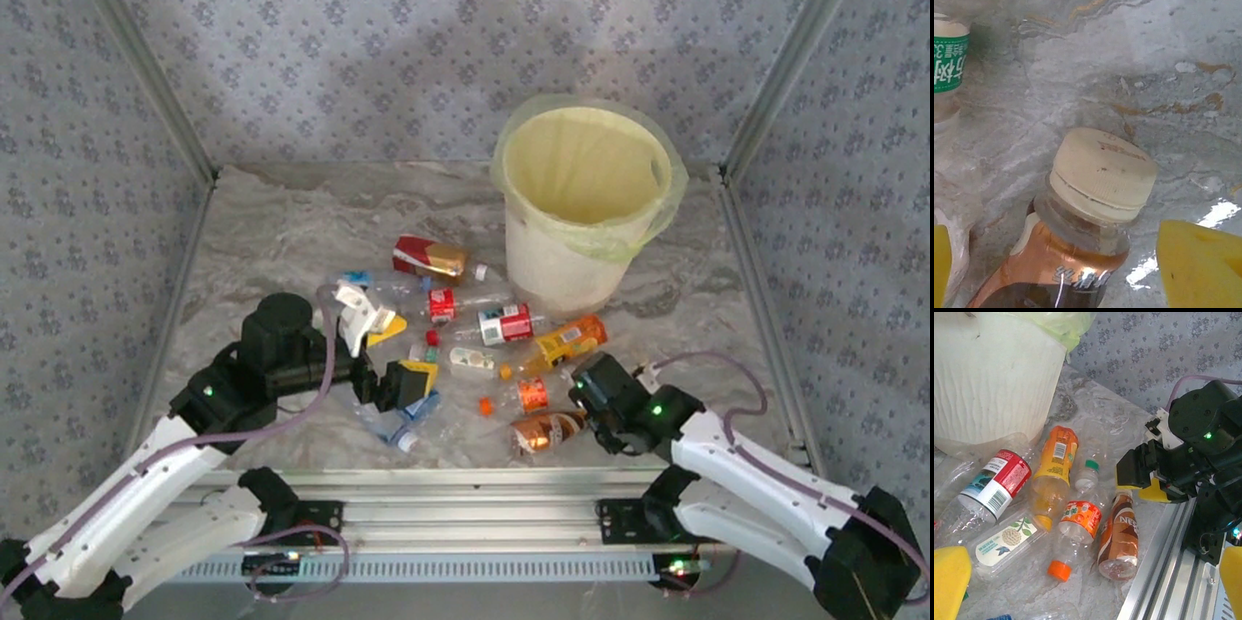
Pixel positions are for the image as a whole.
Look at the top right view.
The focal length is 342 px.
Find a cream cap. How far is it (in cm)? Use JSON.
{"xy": [1102, 174], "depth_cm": 10.1}
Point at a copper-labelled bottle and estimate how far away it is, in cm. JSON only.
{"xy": [1049, 290], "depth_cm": 10.3}
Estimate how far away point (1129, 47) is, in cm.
11.6
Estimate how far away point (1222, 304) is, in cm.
6.1
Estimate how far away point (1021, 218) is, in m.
0.152
